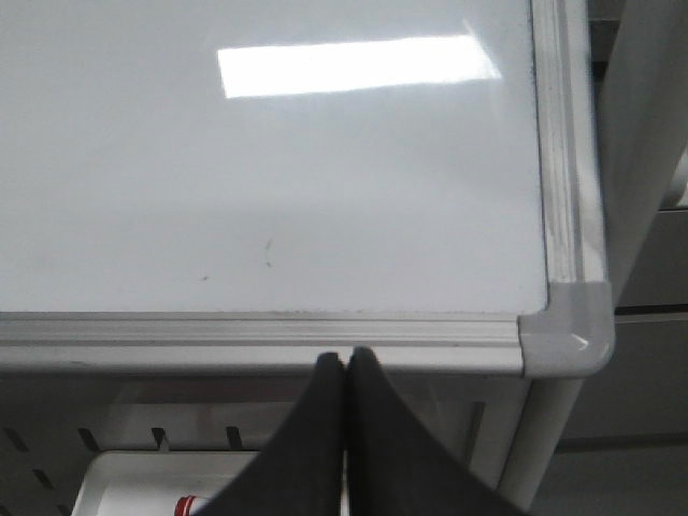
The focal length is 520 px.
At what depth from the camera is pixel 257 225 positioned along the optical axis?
191 millimetres

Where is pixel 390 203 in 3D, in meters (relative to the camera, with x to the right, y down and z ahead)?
(0.016, -0.016, 0.192)

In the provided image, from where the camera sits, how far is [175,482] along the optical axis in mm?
302

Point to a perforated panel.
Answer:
(117,434)

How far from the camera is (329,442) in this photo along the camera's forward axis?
0.08 metres

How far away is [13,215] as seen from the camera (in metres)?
0.19

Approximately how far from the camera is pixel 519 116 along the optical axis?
0.20m

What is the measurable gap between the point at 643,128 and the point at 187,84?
0.16 meters

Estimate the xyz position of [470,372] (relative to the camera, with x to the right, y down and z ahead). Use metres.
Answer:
(0.041, 0.042, 0.178)

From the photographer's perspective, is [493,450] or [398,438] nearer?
[398,438]

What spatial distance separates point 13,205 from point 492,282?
176mm

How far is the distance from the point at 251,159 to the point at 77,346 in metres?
0.09

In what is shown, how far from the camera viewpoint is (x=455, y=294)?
18.4cm

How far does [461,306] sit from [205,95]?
12.4cm

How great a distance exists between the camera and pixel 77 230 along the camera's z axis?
0.19 m

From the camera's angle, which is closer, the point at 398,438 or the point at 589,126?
the point at 398,438

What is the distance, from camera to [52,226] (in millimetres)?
192

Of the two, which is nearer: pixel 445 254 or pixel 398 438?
pixel 398 438
